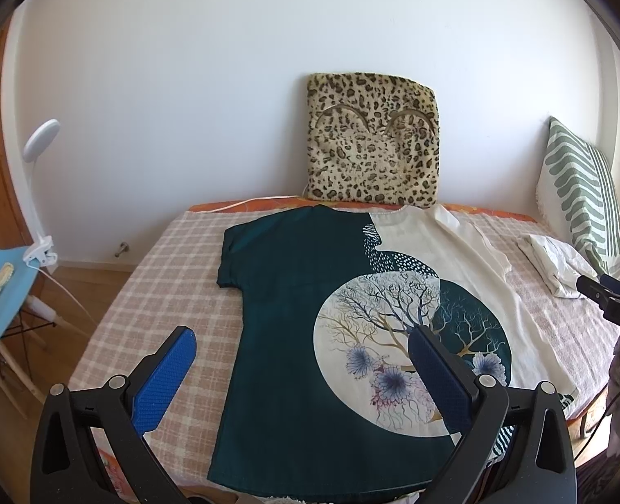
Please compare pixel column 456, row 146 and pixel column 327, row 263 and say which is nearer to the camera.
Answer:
Pixel column 327, row 263 sits closer.
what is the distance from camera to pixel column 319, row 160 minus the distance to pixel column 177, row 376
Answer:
21.7 inches behind.
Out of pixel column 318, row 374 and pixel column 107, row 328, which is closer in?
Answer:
That would be pixel column 318, row 374.
